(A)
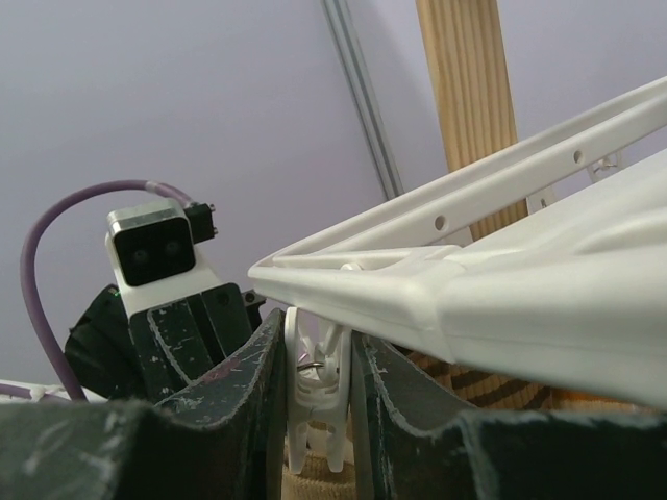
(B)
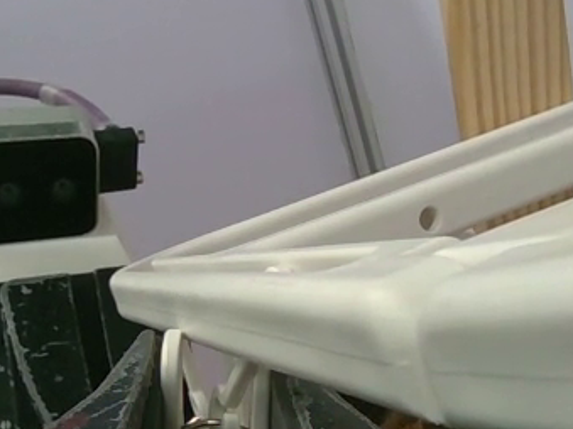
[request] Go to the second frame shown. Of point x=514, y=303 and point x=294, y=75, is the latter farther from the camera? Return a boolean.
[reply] True
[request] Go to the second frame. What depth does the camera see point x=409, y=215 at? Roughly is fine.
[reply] 17 centimeters.
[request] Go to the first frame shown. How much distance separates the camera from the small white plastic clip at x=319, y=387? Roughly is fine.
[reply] 13 centimeters.
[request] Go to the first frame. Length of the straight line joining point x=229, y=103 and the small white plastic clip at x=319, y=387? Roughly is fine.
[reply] 69 centimeters.
